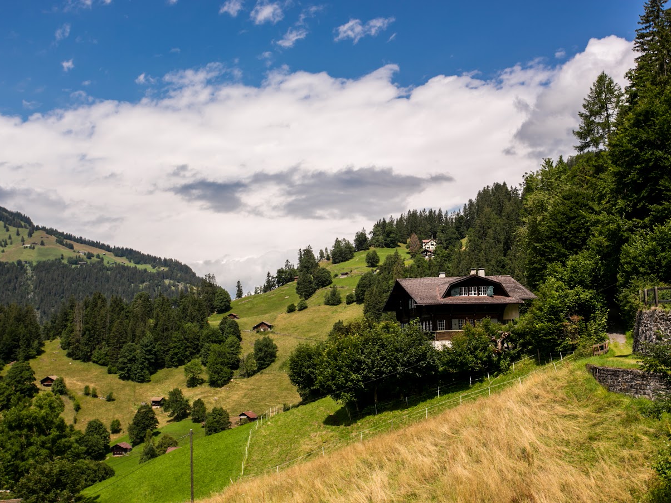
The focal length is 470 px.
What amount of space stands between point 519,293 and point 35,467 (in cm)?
5219

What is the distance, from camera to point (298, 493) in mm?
21052

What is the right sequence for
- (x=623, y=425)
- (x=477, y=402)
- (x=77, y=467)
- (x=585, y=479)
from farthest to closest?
(x=77, y=467), (x=477, y=402), (x=623, y=425), (x=585, y=479)

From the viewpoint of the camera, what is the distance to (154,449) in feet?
252

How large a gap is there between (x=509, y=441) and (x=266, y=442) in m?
33.6

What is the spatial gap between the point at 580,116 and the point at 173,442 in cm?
7877

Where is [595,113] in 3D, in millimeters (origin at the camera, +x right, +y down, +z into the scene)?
(32482, -17265, 58914)

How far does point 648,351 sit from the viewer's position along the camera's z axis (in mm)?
15686

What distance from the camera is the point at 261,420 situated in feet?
192

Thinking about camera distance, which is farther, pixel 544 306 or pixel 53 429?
pixel 53 429

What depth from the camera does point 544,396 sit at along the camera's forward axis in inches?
976

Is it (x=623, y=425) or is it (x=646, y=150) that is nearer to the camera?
(x=623, y=425)

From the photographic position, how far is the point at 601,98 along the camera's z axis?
58.5m

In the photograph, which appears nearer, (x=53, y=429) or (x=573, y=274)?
(x=573, y=274)

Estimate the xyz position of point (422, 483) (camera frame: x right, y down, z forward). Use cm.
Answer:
(352, 944, 1907)

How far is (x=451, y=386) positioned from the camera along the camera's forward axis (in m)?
43.4

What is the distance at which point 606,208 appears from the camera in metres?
43.1

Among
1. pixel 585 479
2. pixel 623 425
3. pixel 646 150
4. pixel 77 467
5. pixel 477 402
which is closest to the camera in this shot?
pixel 585 479

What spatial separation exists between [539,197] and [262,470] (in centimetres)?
4268

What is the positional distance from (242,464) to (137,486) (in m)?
13.9

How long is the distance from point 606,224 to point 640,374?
895 inches

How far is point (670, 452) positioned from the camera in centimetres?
1503

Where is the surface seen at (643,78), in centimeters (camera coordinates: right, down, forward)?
(3002, -1681, 4597)
